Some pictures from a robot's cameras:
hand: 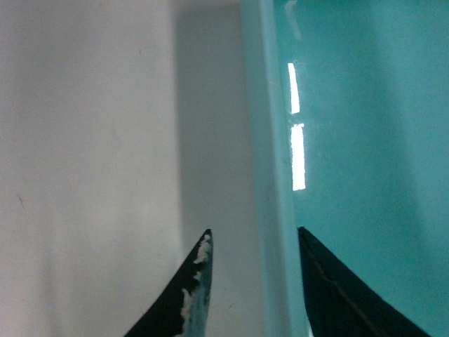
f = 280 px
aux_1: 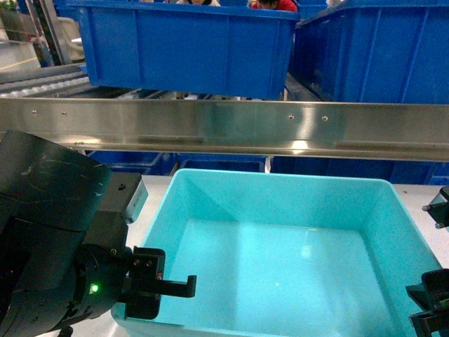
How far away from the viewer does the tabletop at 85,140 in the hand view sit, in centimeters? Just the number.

16.2

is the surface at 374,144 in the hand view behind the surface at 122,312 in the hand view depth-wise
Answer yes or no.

yes

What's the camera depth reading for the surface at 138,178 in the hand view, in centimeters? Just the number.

15.9

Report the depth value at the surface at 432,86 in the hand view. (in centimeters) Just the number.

17.8

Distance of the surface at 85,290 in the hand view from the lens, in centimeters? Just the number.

14.7

